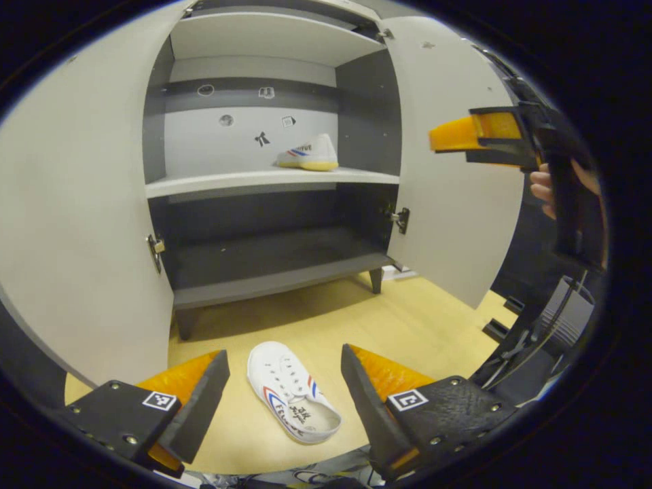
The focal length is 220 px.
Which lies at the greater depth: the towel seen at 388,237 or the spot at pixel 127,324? Towel not found
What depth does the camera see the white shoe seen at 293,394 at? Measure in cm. About 23.4 cm
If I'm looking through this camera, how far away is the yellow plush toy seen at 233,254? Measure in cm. Yellow plush toy not visible
